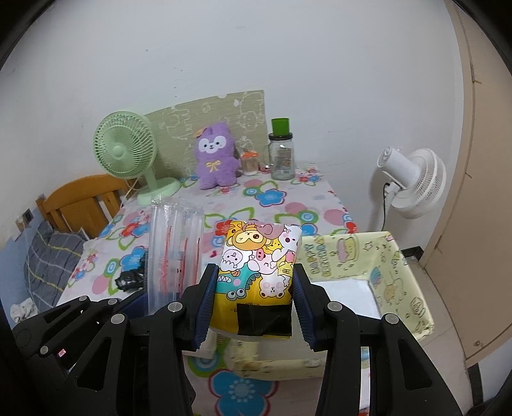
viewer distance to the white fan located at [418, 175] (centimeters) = 51.5
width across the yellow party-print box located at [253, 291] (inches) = 1.7
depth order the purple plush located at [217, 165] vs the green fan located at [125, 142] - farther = purple plush
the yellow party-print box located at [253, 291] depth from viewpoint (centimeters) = 10.6
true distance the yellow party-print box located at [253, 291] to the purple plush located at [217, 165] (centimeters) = 54.0
